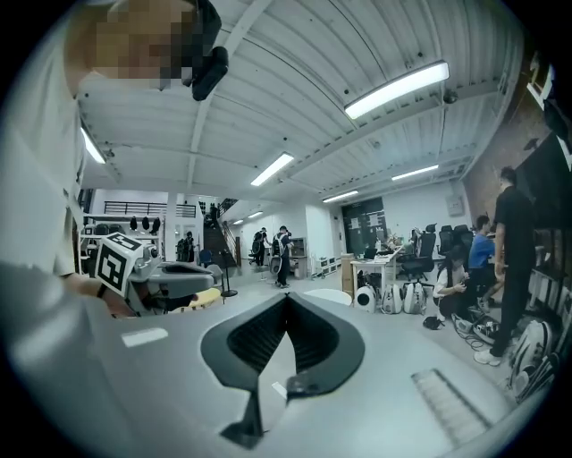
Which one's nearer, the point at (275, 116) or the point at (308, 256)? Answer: the point at (275, 116)
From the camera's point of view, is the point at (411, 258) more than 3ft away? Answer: yes
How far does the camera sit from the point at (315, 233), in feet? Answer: 14.5ft
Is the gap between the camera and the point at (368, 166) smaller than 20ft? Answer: yes
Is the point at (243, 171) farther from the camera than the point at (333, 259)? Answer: no
